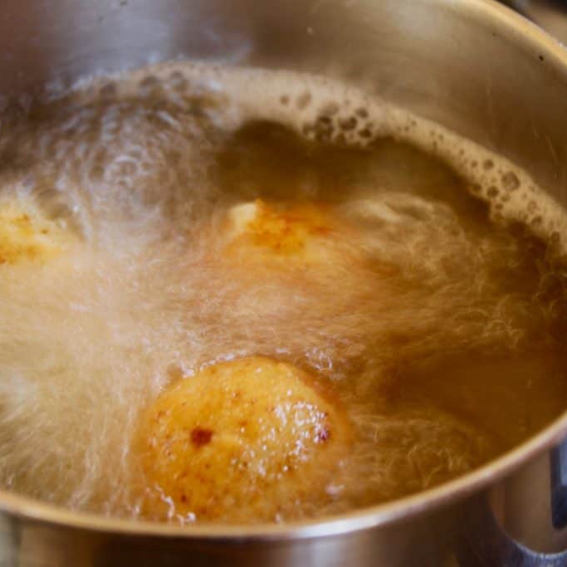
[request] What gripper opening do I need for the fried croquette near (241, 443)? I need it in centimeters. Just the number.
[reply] 4.6
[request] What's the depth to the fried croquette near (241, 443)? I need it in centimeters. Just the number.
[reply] 32.0
